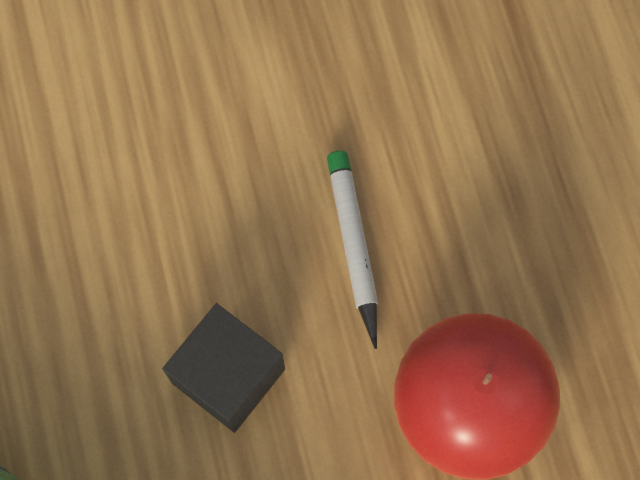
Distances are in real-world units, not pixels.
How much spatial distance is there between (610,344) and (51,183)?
27.0cm

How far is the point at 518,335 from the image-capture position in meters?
0.499

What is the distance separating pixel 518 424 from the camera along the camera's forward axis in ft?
1.589

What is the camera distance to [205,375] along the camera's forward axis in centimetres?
51.3

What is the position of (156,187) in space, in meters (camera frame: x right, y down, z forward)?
(-0.077, -0.025, 0.577)

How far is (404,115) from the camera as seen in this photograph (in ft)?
1.925

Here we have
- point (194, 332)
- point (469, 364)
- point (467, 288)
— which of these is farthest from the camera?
point (467, 288)

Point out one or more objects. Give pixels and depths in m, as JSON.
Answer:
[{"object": "pen", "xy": [354, 240], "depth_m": 0.558}]

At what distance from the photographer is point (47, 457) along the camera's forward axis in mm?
539

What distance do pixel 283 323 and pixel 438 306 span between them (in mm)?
71

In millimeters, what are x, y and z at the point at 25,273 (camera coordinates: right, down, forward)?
(-136, 15, 564)

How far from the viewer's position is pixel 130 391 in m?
0.548

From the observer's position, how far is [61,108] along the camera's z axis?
1.931 feet

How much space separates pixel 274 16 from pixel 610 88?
167 mm

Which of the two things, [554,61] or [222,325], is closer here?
[222,325]

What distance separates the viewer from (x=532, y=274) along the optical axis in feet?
1.848

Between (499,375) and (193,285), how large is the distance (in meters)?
0.154

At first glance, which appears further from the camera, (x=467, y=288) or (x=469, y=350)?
(x=467, y=288)
